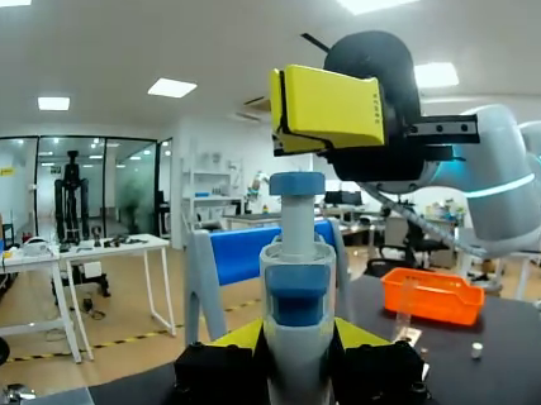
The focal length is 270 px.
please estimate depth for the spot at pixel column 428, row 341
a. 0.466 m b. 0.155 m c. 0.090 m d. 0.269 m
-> a.
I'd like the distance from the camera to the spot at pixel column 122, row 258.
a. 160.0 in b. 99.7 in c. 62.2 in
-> a.
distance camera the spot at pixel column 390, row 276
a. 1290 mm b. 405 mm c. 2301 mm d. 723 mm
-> d.
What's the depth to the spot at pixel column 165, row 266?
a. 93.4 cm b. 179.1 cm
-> b.
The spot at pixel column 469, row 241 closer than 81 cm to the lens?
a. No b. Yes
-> a.
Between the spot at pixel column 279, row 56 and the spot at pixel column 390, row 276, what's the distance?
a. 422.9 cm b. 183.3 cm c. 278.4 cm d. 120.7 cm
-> c.
